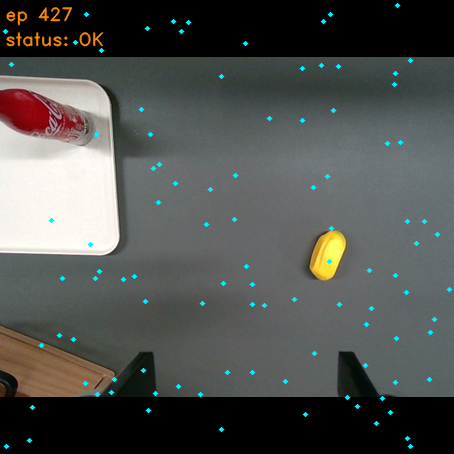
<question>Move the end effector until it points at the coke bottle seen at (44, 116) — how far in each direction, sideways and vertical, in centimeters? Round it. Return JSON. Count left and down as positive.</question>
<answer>{"left_cm": 25, "down_cm": -19}</answer>
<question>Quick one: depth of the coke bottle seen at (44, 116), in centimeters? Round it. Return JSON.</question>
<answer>{"value_cm": 37}</answer>
